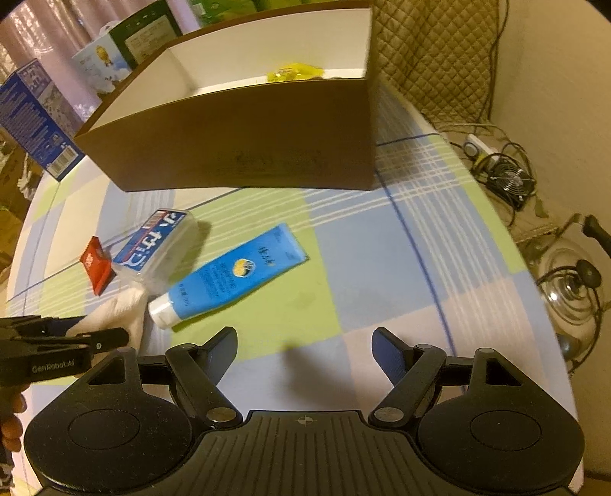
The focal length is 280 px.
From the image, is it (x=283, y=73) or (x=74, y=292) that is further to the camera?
(x=283, y=73)

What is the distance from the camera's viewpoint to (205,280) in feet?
0.750

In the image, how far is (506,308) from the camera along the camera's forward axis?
0.585ft

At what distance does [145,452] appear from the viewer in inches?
1.59

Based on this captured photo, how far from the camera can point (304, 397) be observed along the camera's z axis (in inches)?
7.37

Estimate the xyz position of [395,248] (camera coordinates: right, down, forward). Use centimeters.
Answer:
(7.3, -1.3, 22.2)

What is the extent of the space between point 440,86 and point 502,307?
666 mm

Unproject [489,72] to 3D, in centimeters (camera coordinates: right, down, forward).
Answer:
(50.2, -52.2, 52.2)

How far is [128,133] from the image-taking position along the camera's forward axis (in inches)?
8.80

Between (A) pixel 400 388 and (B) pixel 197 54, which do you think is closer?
(A) pixel 400 388

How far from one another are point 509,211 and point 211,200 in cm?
62.6

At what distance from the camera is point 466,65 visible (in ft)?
1.688

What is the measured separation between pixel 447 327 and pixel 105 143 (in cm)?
37.4

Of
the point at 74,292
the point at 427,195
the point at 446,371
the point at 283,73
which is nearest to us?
the point at 446,371

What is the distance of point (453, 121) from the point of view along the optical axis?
67.4 centimetres

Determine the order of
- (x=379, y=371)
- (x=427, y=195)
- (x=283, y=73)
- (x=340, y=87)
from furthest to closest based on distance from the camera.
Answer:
(x=283, y=73) > (x=427, y=195) > (x=379, y=371) > (x=340, y=87)

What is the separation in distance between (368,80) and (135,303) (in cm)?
25.7

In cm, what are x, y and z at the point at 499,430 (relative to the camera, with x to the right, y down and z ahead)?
(4.3, 3.7, 4.4)

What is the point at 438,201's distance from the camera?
23.2 centimetres

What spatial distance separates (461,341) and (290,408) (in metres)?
0.131

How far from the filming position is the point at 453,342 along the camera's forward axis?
0.180m

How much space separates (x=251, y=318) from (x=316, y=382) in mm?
72

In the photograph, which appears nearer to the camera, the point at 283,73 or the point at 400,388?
the point at 400,388
